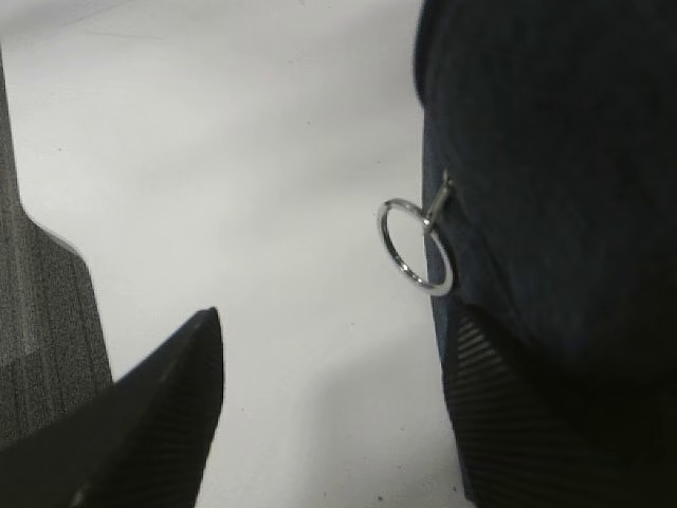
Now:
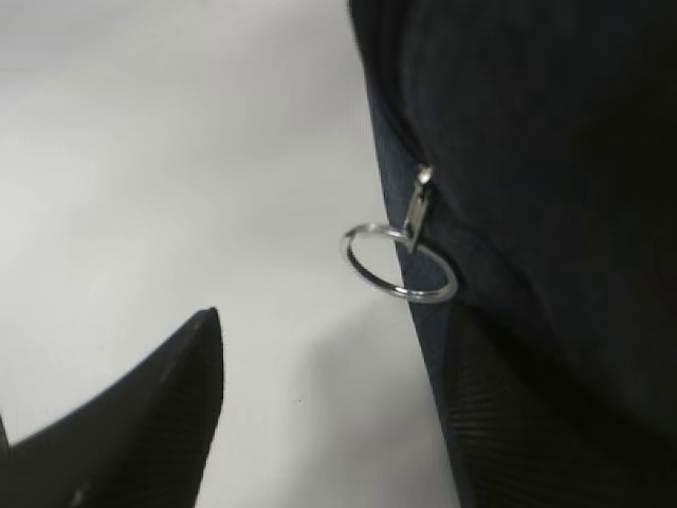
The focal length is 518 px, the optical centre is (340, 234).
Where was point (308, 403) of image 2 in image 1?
[367, 318]
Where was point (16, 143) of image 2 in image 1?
[136, 89]
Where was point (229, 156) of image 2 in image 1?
[318, 120]
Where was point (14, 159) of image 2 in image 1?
[134, 101]
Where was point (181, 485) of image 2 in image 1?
on the gripper
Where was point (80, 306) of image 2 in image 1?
[181, 221]
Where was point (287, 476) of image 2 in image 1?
[343, 371]
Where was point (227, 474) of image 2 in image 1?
[293, 363]
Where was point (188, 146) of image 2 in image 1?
[284, 109]
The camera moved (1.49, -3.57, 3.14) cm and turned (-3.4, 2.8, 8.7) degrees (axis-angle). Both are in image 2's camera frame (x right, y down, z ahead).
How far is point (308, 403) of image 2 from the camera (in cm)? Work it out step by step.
In image 1: (367, 318)
Lens distortion: small
With the camera's turn undone = (367, 318) rotated by (3.4, -2.8, -8.7) degrees = (352, 284)
Parallax in y = 284 - 403 = -119 px
Pixels from centre = 284 - 234 = 50 px
Depth = (focal length * move down - pixels from centre * move ahead) / parallax = (518 * (-3.57) - 50 * 3.14) / (-119) = (-1849.26 - 157) / (-119) = -2006.26 / (-119) = 16.9 cm
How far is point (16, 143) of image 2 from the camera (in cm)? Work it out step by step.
In image 1: (136, 89)
Lens distortion: small
With the camera's turn undone = (136, 89) rotated by (3.4, -2.8, -8.7) degrees = (79, 88)
Parallax in x = 79 - 16 = 63 px
Pixels from centre = 79 - 340 = -261 px
Depth = (focal length * move right - pixels from centre * move ahead) / parallax = (518 * 1.49 - (-261) * 3.14) / 63 = (771.82 - (-819.54)) / 63 = 1591.36 / 63 = 25.3 cm
